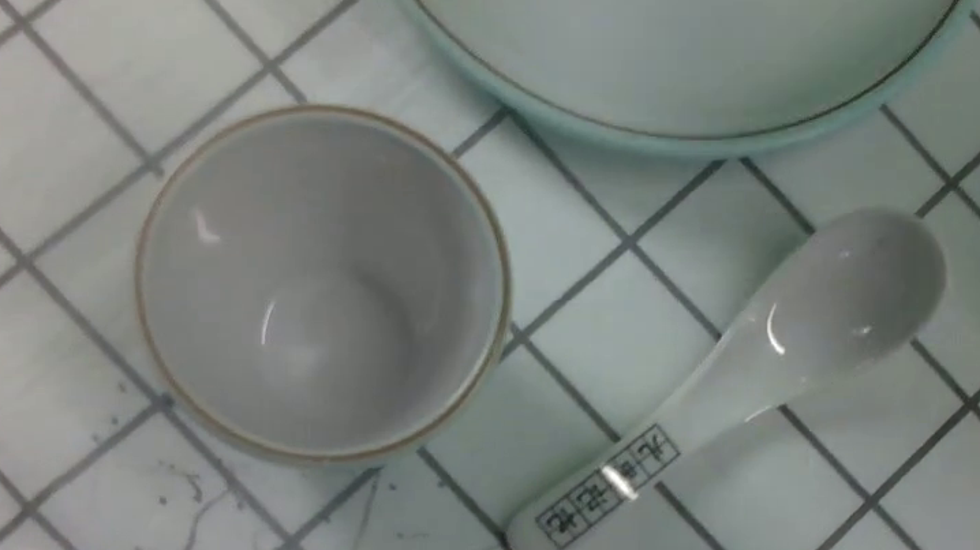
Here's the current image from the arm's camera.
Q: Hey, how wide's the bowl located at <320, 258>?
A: approximately 7.4 cm
